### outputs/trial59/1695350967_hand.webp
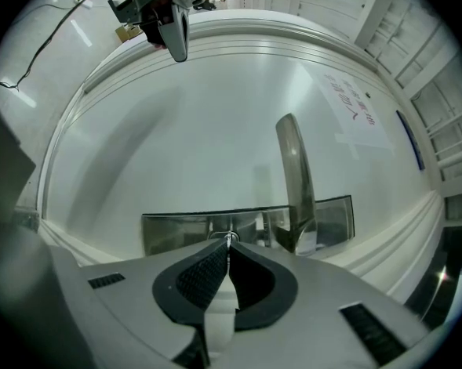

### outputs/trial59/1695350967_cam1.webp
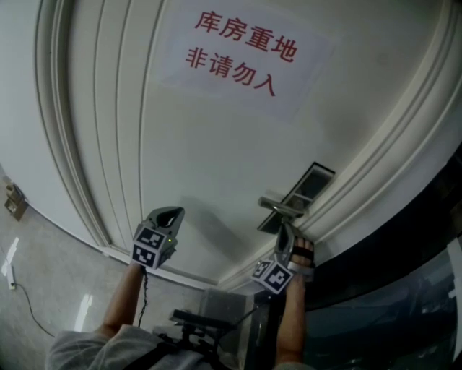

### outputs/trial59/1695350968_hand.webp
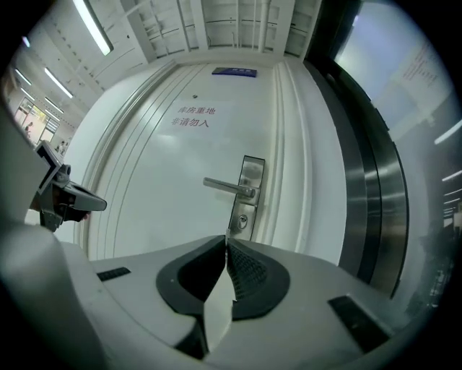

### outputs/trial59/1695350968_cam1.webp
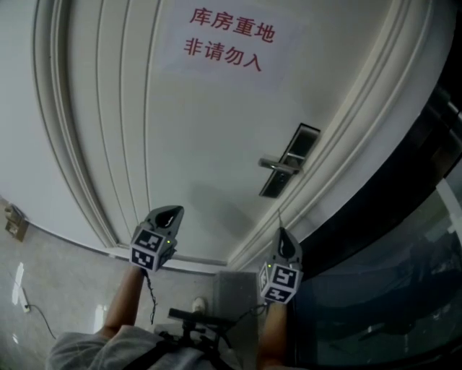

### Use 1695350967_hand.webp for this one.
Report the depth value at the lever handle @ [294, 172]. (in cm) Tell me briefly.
Roughly 9.6 cm from the viewpoint.

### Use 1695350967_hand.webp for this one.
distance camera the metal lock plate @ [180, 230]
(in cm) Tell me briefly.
Around 14.8 cm.

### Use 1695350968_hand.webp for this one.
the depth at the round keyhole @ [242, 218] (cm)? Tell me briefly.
Roughly 30.0 cm from the viewpoint.

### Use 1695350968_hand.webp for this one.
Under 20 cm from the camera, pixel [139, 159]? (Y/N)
N

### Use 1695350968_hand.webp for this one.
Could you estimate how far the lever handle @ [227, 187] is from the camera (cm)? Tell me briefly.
That's 26.5 cm.

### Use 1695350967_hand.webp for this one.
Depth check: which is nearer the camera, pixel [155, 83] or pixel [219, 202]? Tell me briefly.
Pixel [219, 202] is closer.

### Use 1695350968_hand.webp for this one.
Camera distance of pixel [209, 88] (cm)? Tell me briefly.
Approximately 48.4 cm.

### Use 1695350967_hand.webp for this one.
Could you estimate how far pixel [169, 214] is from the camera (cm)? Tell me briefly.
Somewhere near 15.6 cm.

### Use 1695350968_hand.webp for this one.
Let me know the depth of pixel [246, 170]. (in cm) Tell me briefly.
It's roughly 34.3 cm from the lens.

